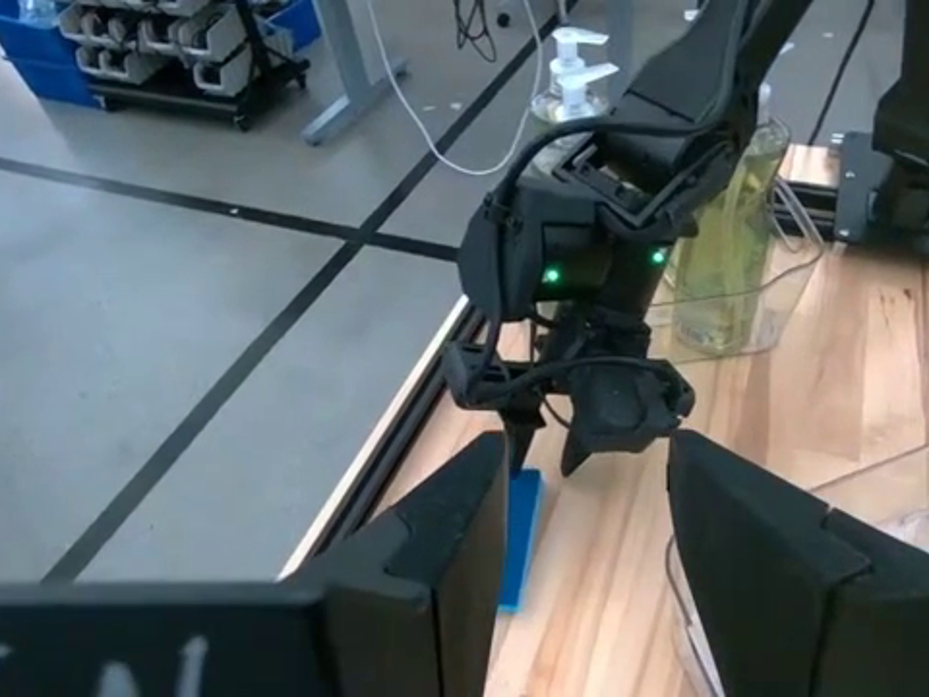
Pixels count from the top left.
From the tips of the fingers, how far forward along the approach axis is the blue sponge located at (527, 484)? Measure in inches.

About 12.4 in along the axis.

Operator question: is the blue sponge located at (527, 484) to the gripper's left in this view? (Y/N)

Y

